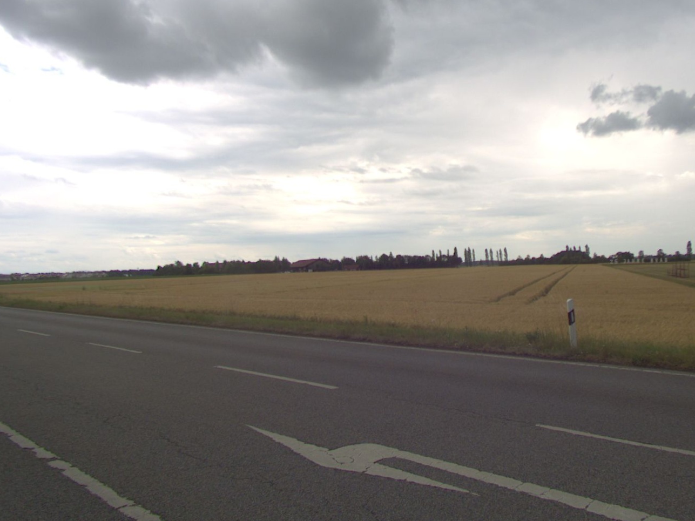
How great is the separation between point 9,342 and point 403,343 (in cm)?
1068

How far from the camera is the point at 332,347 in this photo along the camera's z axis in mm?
12006

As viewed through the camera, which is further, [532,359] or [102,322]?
[102,322]

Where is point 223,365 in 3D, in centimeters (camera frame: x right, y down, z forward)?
(-219, 183, 985)

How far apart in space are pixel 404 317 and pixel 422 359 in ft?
31.9

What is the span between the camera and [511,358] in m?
9.63

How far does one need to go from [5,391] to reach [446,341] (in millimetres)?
7729

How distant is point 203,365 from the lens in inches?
393

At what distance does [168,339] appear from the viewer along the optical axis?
1501 centimetres

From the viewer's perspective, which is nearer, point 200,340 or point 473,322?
point 200,340

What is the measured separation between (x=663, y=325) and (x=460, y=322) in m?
6.08

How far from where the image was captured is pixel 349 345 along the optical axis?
12392 mm

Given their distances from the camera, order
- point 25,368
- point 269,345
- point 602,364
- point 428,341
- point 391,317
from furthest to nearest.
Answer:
1. point 391,317
2. point 269,345
3. point 428,341
4. point 25,368
5. point 602,364

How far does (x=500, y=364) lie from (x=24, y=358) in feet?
31.5

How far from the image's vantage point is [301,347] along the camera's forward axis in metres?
12.4

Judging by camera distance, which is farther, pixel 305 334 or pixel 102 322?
pixel 102 322

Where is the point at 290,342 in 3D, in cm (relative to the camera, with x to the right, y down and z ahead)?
(-137, 194, 1332)

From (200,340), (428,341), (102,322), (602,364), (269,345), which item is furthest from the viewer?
(102,322)

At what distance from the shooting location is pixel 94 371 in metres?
9.53

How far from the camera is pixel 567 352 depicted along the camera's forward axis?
931 cm

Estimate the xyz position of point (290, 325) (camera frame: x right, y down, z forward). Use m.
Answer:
(-1.75, 1.96, 16.99)

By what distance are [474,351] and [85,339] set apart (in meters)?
10.7

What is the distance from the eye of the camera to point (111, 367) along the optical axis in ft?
32.6
